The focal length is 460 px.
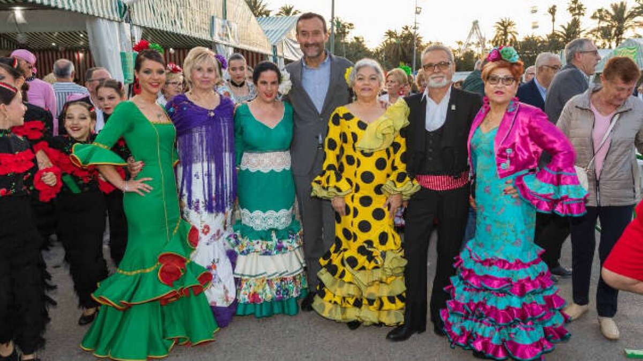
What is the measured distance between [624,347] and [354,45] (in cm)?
6703

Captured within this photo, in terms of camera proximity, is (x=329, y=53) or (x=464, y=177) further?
(x=329, y=53)

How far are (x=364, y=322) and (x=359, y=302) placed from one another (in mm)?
166

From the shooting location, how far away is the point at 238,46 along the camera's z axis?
16.8 meters

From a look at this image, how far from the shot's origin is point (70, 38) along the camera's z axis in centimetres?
1781

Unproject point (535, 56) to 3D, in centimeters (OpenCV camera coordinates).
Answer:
(2423, -1405, 5266)

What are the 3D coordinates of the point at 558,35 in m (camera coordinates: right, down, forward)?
(28.58, -17.57, 55.94)

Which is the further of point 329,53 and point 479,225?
point 329,53

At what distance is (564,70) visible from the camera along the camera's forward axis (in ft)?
16.7

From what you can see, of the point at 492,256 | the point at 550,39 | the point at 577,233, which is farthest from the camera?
the point at 550,39

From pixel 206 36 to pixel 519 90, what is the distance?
1120 cm

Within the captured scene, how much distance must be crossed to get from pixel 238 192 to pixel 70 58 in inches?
809

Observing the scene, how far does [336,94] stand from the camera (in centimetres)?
418

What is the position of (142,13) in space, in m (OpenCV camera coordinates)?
(-4.03, -3.77, 10.48)

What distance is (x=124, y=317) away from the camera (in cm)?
345

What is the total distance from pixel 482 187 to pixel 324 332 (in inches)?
68.2

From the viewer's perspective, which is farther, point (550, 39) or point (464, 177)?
point (550, 39)

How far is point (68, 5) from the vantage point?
8.19m

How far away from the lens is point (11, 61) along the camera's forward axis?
426 centimetres

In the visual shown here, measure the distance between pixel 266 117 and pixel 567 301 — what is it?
3337mm

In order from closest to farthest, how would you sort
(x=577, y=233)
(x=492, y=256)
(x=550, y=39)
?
(x=492, y=256), (x=577, y=233), (x=550, y=39)

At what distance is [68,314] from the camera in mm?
4195

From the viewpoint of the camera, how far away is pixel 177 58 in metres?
19.4
